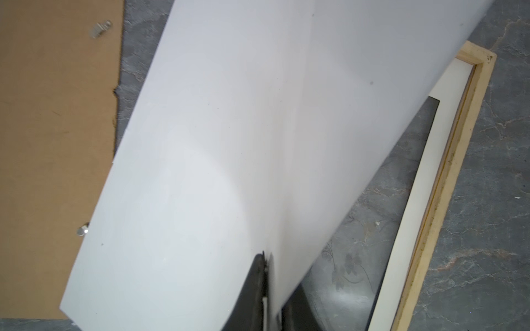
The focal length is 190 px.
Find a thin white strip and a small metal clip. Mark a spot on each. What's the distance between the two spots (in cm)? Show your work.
Thin white strip: at (448, 91), depth ≈ 23.7 cm
Small metal clip: at (102, 26), depth ≈ 19.1 cm
Gap across the image ≈ 40.0 cm
Depth gap = 23.7 − 19.1 = 4.6 cm
Total distance = √(gap across the image² + depth gap²) = √(40.0² + 4.6²) = 40.3 cm
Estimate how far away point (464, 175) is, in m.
0.24
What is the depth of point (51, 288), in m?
0.20
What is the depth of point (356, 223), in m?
0.23
